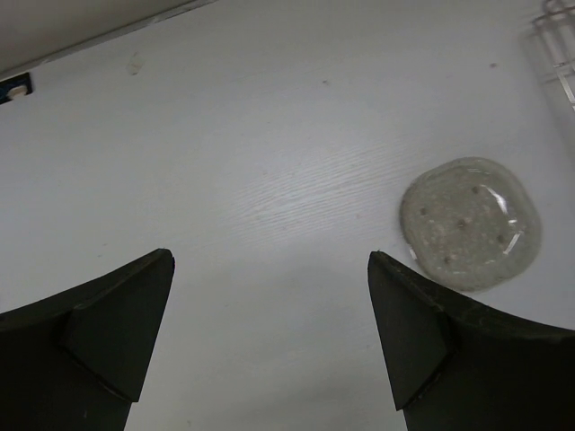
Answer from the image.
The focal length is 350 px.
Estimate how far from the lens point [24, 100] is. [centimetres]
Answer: 49.6
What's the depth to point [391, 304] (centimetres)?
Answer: 11.6
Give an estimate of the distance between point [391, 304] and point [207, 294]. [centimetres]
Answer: 34.5
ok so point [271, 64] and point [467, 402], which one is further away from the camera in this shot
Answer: point [271, 64]
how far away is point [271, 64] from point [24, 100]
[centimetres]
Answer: 35.5
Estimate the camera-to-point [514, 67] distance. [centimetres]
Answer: 42.7
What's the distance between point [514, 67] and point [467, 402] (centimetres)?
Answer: 48.8
